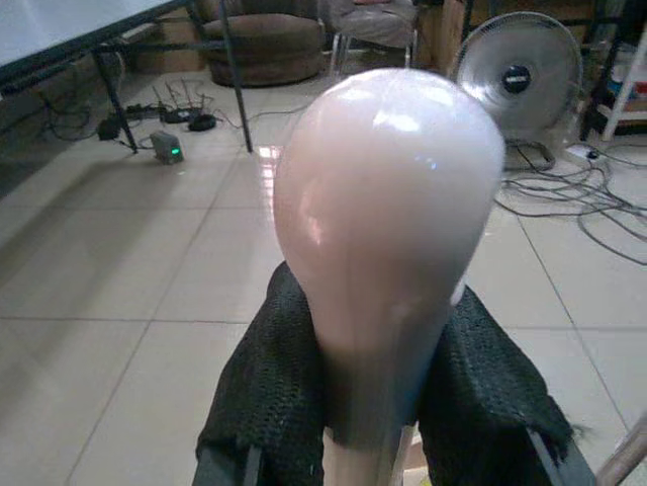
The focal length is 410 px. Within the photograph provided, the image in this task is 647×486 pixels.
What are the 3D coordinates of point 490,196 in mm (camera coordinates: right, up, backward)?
(28, 8, -70)

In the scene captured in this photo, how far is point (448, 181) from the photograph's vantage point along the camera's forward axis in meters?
0.064

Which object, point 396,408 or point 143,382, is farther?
point 143,382

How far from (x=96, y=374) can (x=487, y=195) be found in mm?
1018

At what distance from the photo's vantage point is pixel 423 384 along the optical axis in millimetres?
69

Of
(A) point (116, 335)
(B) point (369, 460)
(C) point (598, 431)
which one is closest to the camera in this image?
(B) point (369, 460)

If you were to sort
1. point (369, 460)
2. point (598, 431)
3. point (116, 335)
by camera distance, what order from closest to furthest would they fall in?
point (369, 460)
point (598, 431)
point (116, 335)

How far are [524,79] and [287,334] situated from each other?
1454 millimetres

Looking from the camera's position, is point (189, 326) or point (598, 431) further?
point (189, 326)

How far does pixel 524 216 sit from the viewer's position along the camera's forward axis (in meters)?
1.185

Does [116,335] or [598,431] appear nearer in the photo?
[598,431]

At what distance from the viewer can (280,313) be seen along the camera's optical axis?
66 millimetres

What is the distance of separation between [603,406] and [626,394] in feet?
0.186

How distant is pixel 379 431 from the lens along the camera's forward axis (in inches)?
2.94

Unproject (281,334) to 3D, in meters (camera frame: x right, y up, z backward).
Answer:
(-0.007, -0.014, -0.063)

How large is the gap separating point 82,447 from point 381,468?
0.904m

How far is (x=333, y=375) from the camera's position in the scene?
6.4 cm

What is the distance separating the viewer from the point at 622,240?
3.522 ft

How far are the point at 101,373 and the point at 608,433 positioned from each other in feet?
3.287

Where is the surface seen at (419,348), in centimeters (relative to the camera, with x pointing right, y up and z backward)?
(1.3, -1.6, -6.1)

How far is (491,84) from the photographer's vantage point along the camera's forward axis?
51.68 inches

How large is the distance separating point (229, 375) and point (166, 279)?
1119 millimetres

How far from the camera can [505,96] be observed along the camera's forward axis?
1.309 meters
